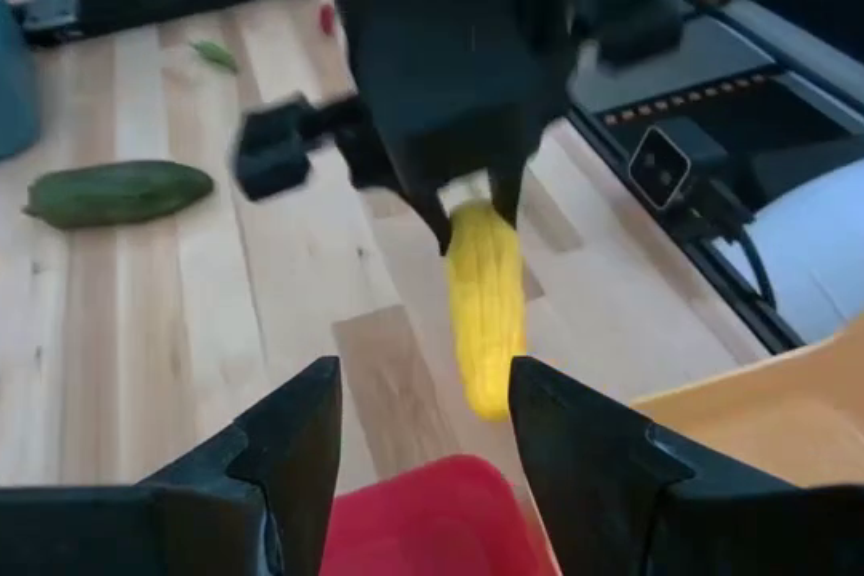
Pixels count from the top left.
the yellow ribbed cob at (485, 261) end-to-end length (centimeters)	10.6
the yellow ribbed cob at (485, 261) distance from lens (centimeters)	24.2
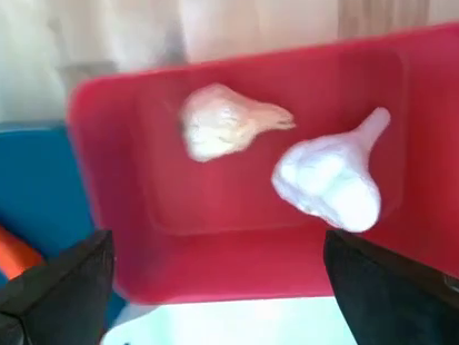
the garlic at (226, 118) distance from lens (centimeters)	18.7
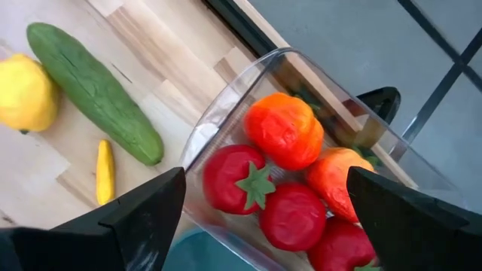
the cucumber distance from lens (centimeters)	22.4
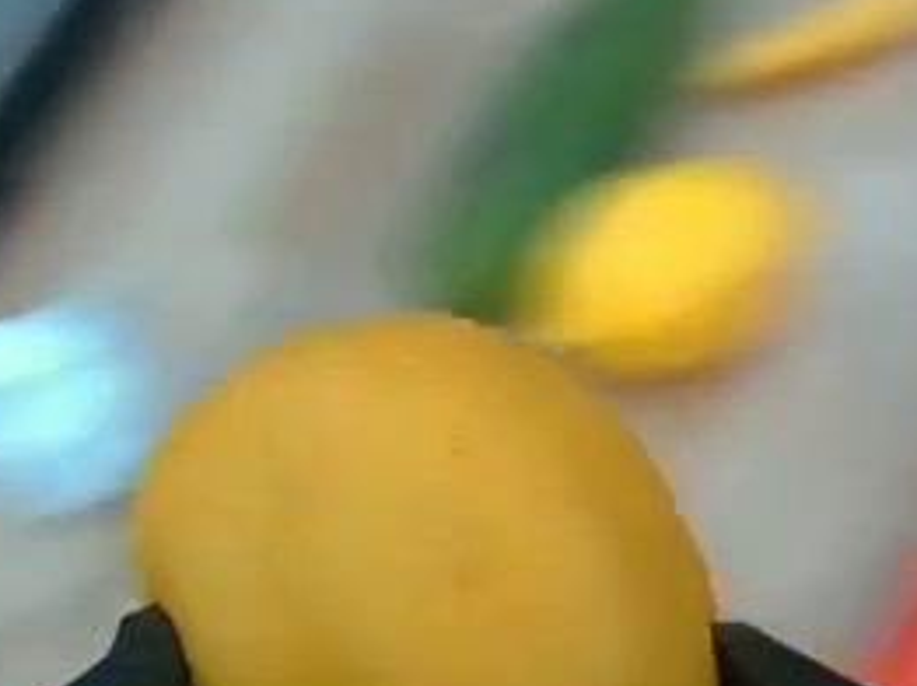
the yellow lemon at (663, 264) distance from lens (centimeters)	26.6
